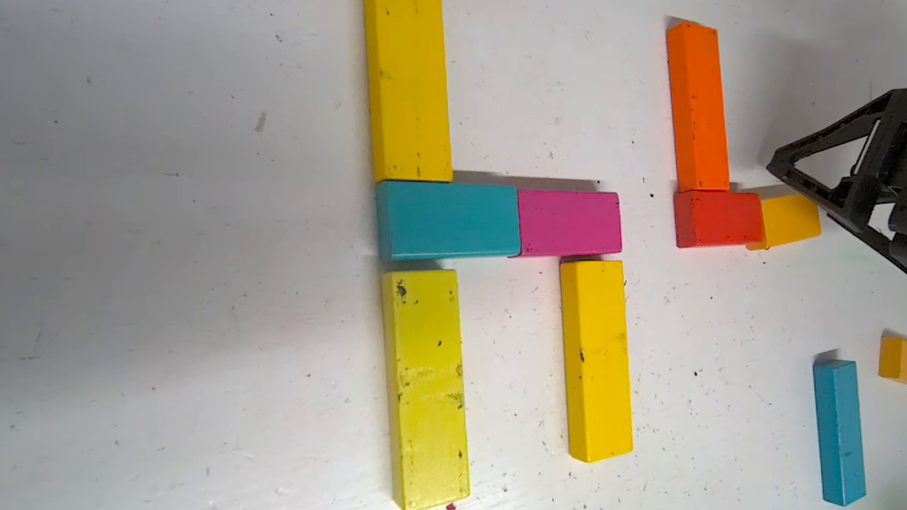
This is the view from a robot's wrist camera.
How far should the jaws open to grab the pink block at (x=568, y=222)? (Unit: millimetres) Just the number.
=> 28
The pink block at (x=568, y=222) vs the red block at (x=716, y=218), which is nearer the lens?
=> pink block
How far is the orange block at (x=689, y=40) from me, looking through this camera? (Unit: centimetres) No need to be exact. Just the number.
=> 30
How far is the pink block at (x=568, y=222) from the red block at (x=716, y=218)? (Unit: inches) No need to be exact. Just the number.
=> 4
